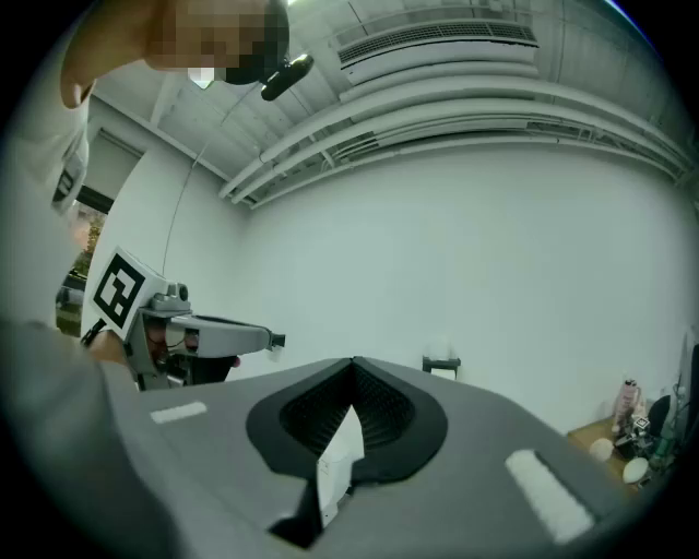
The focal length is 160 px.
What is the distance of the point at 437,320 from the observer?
75.3 cm

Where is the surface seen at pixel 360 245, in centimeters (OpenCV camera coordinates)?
(6.4, -21.5, 107.4)

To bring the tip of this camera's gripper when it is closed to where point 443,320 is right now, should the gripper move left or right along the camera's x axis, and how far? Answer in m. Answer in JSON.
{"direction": "right", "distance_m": 0.464}

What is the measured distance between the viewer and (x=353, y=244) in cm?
110.6

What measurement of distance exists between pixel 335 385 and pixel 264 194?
2.583m

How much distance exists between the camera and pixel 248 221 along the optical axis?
2024 mm

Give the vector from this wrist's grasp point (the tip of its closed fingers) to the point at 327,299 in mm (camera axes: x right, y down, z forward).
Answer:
(-154, 94, 974)

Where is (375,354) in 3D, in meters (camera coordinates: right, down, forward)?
(0.130, 0.420, 0.848)

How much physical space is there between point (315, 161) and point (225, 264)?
1651mm

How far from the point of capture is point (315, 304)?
111.8cm

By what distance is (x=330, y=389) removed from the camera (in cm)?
8.1

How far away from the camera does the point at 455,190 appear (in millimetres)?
871

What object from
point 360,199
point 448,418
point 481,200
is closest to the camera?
point 448,418

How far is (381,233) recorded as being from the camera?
3.376 ft

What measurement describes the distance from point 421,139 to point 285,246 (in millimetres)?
1471

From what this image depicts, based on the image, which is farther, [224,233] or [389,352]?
[224,233]

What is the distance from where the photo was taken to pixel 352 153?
1.255m

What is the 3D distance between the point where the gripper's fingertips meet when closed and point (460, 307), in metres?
0.821

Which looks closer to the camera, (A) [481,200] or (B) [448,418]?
(B) [448,418]

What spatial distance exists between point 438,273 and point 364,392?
0.854 meters

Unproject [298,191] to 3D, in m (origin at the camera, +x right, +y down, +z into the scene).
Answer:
(-0.565, -0.925, 1.611)

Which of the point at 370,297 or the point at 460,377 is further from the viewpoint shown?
the point at 370,297

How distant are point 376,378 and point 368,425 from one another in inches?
1.56

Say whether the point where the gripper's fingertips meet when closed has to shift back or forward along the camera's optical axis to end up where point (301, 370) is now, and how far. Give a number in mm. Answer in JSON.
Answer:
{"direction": "back", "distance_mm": 21}

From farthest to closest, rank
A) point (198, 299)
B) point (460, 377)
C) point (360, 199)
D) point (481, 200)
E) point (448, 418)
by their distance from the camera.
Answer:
1. point (198, 299)
2. point (360, 199)
3. point (481, 200)
4. point (460, 377)
5. point (448, 418)

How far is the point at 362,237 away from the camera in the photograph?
1088mm

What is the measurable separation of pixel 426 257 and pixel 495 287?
0.390 metres
